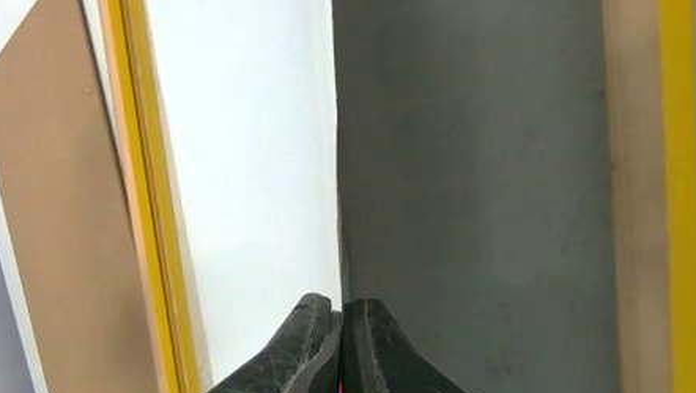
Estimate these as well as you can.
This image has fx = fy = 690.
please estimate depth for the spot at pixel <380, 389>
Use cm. 9.1 cm
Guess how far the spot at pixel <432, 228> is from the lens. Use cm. 26.3 cm
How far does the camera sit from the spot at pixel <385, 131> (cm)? 27.6 cm
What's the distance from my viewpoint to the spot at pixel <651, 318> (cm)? 19.6 cm
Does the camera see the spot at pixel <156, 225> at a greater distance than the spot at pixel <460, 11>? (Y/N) Y
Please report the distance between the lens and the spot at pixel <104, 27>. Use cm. 41.7 cm
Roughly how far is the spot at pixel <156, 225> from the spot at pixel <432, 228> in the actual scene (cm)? 22.8 cm
